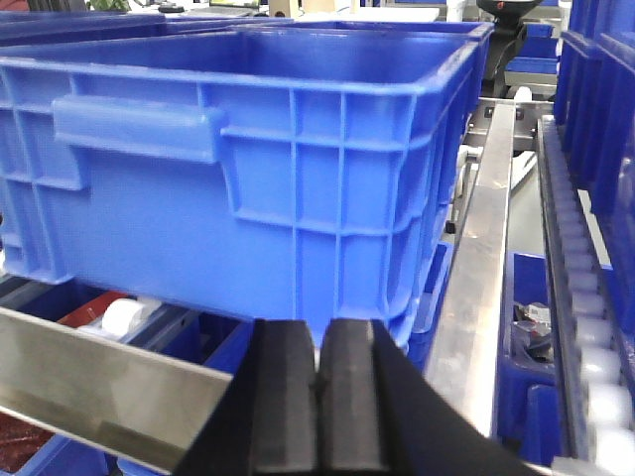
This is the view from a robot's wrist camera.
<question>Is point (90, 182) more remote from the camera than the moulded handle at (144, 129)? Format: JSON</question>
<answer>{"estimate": true}</answer>
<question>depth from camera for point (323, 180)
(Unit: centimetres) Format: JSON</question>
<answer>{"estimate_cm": 26.9}</answer>
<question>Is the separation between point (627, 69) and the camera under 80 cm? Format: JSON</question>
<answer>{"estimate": true}</answer>
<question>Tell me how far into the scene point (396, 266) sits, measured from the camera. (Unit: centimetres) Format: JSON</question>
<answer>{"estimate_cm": 30.1}</answer>
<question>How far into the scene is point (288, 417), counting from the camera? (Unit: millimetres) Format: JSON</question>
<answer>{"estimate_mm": 80}</answer>
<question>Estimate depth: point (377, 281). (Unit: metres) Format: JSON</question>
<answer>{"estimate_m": 0.286}</answer>
